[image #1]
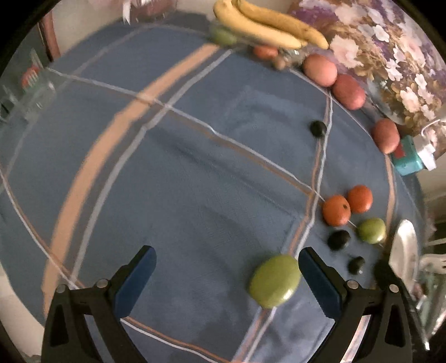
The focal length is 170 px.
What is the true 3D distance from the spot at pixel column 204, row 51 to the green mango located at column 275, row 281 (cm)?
32.7 cm

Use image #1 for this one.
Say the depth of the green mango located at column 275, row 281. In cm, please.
11.9 cm

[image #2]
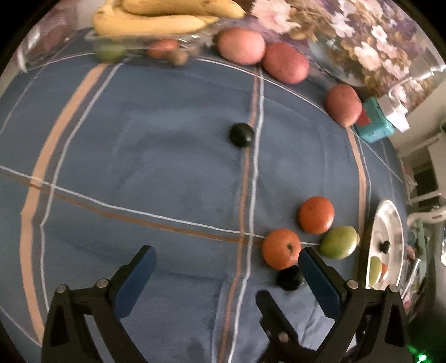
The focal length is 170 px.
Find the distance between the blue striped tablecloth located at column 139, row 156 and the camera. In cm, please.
13.6 cm

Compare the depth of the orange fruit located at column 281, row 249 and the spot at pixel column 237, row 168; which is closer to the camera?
the orange fruit located at column 281, row 249

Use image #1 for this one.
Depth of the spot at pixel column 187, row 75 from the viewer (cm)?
18.4 cm

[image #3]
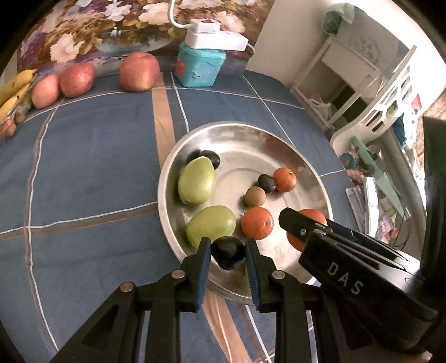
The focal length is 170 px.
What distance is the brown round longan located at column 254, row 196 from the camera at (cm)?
20.0 cm

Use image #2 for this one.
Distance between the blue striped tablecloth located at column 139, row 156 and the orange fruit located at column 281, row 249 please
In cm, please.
14.6 cm

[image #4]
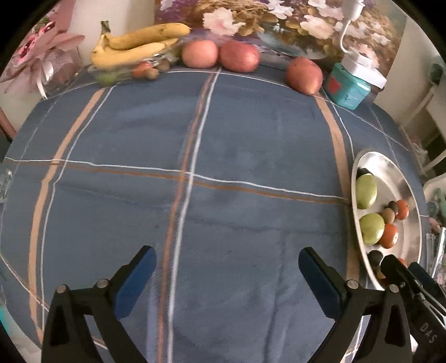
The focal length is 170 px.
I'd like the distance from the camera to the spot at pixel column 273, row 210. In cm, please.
17.2 cm

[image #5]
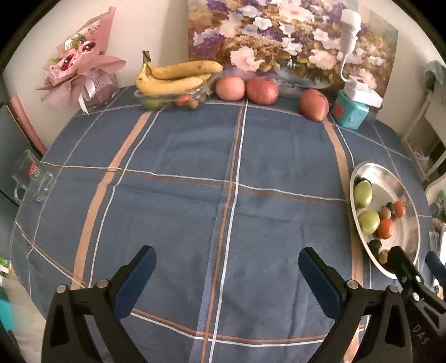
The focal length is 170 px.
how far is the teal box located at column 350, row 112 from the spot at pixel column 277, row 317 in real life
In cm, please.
45.4 cm

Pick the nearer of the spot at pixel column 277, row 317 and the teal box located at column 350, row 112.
the spot at pixel column 277, row 317

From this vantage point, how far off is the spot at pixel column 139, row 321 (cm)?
15.6 cm

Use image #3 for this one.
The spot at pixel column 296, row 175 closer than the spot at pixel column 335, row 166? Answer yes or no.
yes

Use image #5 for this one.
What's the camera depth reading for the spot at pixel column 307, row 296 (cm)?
17.6 cm

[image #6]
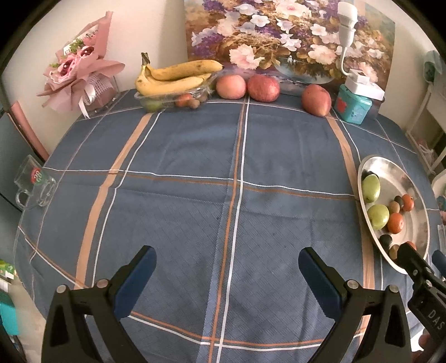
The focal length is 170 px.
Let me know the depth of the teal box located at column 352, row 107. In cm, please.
29.1 cm

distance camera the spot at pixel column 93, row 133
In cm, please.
34.8 cm

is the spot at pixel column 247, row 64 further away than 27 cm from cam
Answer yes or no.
yes

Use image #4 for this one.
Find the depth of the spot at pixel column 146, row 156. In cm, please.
18.1 cm

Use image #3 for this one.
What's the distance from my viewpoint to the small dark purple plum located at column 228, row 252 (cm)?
11.1 cm

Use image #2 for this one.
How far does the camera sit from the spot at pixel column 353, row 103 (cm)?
19.8 cm

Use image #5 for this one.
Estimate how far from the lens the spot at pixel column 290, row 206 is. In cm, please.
23.9 cm

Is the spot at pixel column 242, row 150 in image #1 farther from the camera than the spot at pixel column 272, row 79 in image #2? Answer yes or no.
no

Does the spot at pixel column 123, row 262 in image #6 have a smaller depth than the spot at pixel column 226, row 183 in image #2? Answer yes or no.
no

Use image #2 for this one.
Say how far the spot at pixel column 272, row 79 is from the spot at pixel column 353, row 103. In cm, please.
14.8 cm

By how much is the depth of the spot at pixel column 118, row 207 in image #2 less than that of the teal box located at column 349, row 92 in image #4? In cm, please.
11.5 cm

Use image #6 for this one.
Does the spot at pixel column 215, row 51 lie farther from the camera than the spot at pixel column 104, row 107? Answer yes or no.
no

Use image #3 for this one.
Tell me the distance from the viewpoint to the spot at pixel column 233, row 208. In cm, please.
20.6 cm

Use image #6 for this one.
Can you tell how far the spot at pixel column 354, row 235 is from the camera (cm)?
19.5 cm

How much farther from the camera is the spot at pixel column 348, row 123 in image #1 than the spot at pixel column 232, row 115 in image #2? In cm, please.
6.3 cm

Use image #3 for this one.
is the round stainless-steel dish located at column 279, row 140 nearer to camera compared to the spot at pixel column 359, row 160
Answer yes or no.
yes

